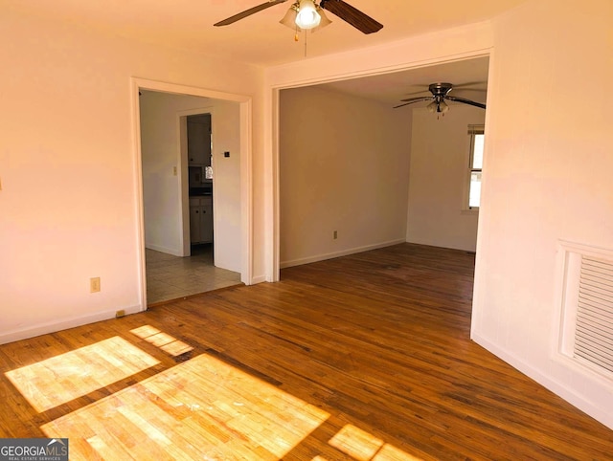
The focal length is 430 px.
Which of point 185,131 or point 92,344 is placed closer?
point 92,344

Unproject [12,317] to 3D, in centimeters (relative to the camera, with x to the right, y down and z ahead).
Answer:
(-224, 66, 324)

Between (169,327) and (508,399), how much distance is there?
2609 millimetres

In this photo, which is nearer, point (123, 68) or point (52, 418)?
point (52, 418)

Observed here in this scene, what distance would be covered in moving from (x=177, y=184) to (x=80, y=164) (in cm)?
270

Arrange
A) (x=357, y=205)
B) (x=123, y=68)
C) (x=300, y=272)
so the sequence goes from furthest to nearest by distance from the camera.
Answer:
(x=357, y=205), (x=300, y=272), (x=123, y=68)

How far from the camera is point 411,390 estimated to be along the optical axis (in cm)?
263

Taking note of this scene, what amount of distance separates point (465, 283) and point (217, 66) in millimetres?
3772

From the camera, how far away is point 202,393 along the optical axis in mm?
2553

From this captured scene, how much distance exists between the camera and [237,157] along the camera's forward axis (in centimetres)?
525

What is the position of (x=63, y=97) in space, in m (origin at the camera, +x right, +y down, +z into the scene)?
(-1.92, -1.06, 3.36)

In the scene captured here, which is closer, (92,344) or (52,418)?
(52,418)

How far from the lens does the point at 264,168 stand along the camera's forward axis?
16.3ft

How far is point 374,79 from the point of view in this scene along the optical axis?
5238mm

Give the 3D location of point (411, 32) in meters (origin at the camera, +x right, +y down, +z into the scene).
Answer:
(0.86, -1.61, 3.47)

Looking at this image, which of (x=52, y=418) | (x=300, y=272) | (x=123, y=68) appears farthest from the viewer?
(x=300, y=272)

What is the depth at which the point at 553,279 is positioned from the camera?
2672mm

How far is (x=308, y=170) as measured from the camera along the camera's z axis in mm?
5980

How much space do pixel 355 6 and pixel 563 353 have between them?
260cm

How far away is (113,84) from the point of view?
3631mm

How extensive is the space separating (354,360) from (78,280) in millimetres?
2385

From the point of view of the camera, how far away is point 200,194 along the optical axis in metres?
6.98

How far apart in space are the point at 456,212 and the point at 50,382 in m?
6.47
